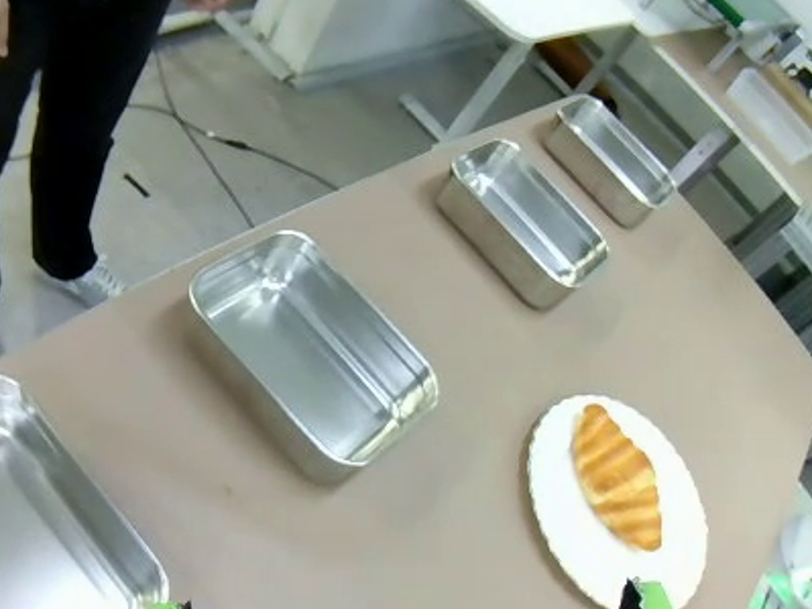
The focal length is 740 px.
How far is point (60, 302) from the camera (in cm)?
144.8
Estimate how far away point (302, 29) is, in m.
1.973
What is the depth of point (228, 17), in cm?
210.3
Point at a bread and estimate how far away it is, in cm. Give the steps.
Pixel: (617, 477)
Opposite edges: (588, 406), (646, 550)
Span in the image = √((646 - 588)² + (550 - 406)²) = 155 px
Physical span ≈ 14.8 cm
Depth = focal length · physical span / span in the image = 740 · 14.8 / 155 = 70.7 cm
